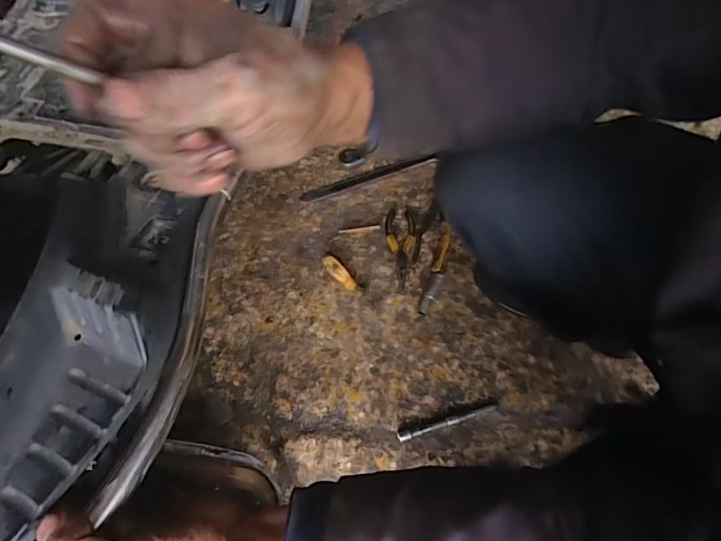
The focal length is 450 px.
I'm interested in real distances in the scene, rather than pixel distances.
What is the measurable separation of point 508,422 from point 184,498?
464 millimetres

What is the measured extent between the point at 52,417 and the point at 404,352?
0.524m

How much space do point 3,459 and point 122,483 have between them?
6.8 centimetres

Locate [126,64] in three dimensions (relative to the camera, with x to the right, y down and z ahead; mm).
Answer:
(-99, -87, 187)

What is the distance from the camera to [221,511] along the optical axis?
578 millimetres

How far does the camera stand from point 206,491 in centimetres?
59.8

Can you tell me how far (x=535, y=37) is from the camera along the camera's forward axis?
0.266 meters

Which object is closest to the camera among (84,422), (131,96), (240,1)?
(131,96)

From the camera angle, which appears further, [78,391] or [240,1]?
[240,1]

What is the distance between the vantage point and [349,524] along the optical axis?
25.9 centimetres

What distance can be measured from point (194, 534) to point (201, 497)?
0.403 m

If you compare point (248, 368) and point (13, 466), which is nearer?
point (13, 466)

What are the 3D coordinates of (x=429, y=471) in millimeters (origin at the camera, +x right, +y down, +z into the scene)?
(46, 134, 304)

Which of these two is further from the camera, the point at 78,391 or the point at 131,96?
the point at 78,391

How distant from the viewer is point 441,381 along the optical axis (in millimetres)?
699

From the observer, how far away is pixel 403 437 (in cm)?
65.1

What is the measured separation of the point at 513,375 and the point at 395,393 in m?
0.182

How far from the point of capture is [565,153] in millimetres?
348

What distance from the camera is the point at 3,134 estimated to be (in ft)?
1.668

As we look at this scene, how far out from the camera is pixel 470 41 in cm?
25.2

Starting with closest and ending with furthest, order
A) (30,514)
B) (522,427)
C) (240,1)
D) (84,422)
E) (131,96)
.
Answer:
(131,96), (30,514), (84,422), (240,1), (522,427)

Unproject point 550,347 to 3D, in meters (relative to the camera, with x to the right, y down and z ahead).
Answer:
(0.302, 0.123, 0.739)

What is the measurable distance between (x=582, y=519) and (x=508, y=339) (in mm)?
503
